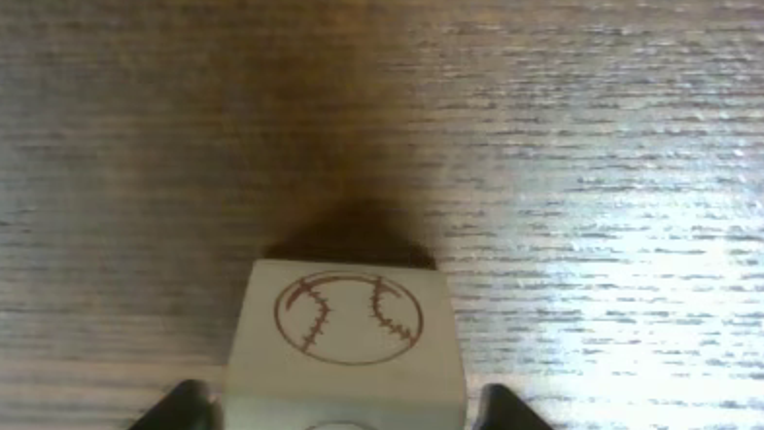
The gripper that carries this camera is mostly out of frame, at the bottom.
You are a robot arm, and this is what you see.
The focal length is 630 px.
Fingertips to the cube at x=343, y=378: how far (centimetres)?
1.9 cm.
